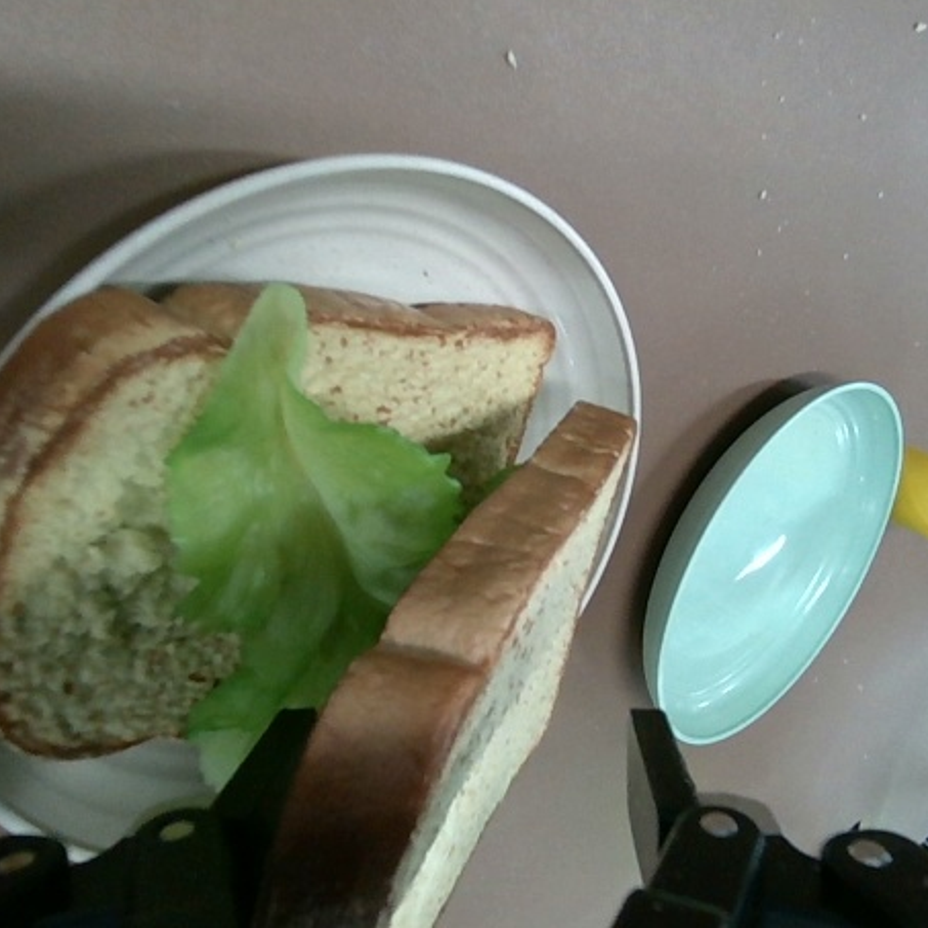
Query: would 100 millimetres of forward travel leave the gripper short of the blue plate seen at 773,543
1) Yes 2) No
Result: 1) Yes
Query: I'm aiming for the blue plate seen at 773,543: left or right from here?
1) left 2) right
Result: 2) right
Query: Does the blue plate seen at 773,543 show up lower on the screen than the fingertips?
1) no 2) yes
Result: 1) no
